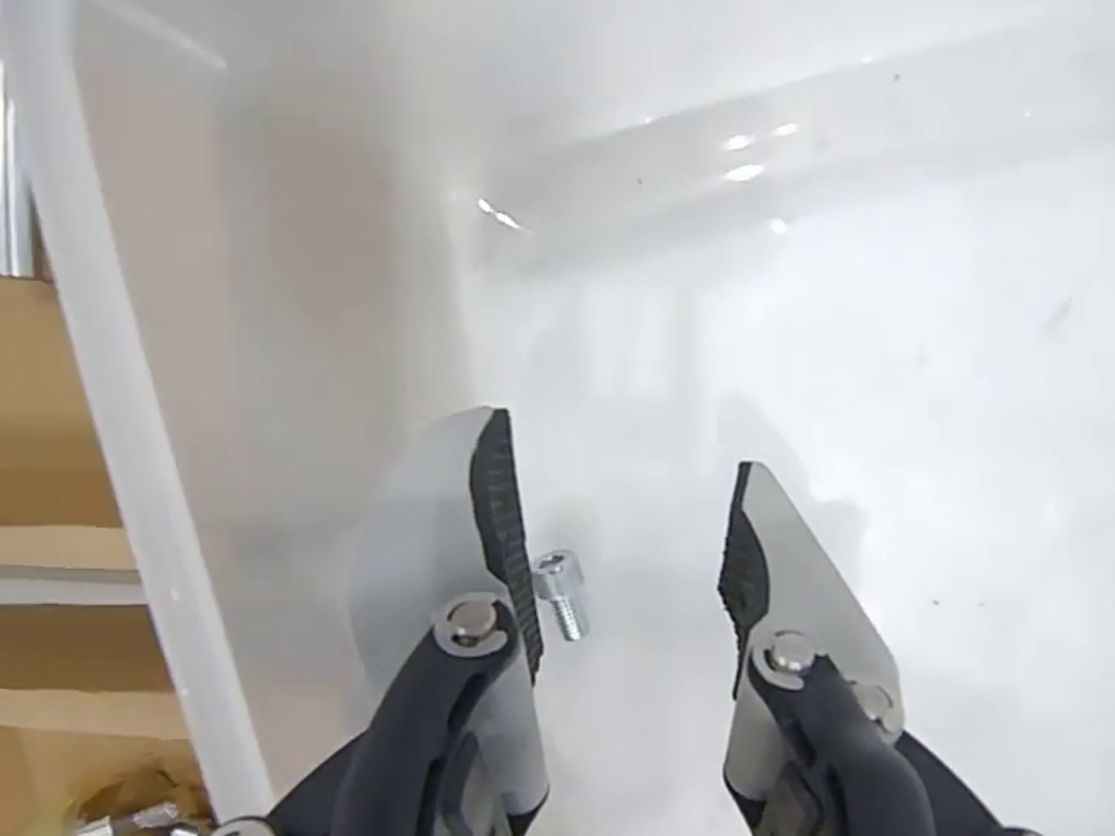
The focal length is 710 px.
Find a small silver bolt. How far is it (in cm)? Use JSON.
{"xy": [564, 592], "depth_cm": 18.1}
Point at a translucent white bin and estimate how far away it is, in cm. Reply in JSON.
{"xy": [55, 132], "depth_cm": 9.2}
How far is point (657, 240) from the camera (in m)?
0.166
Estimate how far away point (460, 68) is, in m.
0.169
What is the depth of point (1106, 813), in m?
0.165
